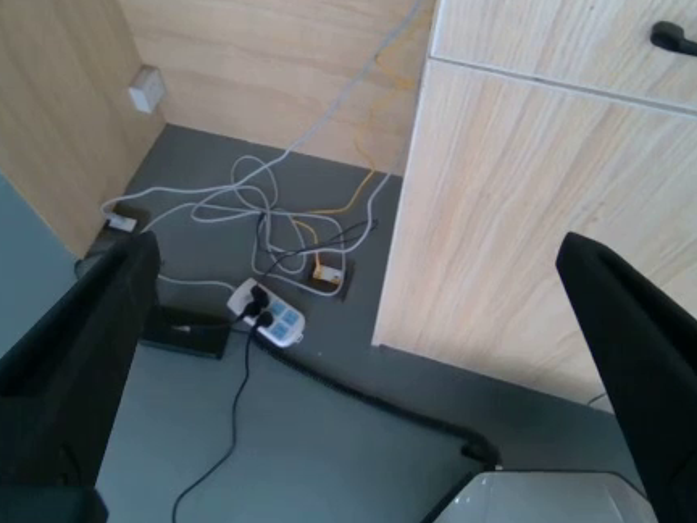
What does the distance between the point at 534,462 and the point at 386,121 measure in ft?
2.432

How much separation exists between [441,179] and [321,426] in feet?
1.974

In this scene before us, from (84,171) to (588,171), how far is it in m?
0.983

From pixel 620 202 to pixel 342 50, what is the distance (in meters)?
0.647

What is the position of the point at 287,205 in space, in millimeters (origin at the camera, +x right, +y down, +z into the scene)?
(-140, -129, 1255)

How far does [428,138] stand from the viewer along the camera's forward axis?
1.881 ft

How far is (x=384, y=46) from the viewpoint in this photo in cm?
101.3

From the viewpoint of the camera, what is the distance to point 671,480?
3.70 inches

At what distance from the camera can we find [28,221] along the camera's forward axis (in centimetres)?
121.6

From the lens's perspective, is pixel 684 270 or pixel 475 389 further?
pixel 475 389

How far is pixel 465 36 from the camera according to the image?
1.523 ft

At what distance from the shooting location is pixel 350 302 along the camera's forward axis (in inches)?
45.44

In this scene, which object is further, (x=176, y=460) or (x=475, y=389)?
(x=475, y=389)

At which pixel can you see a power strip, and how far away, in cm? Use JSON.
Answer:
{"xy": [268, 312], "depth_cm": 112.0}

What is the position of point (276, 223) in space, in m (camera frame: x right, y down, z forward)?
(-0.163, -0.086, 1.231)

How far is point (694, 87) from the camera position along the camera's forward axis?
451 millimetres

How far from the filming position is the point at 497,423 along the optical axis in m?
1.054
